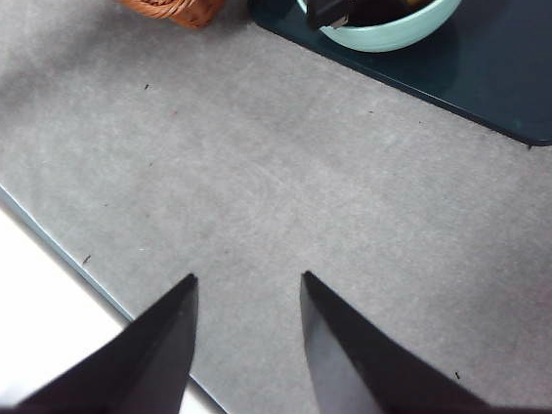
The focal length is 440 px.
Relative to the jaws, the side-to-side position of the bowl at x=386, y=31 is 85 mm to the right.
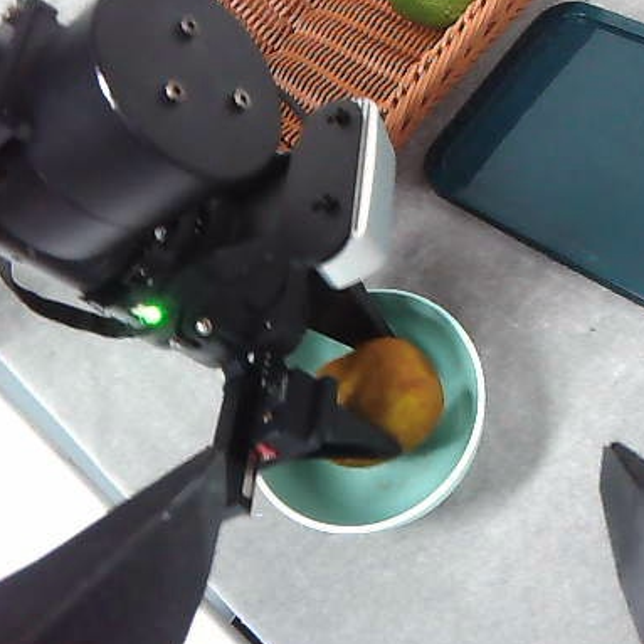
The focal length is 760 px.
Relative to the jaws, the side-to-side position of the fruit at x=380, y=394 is 14 mm to the left.
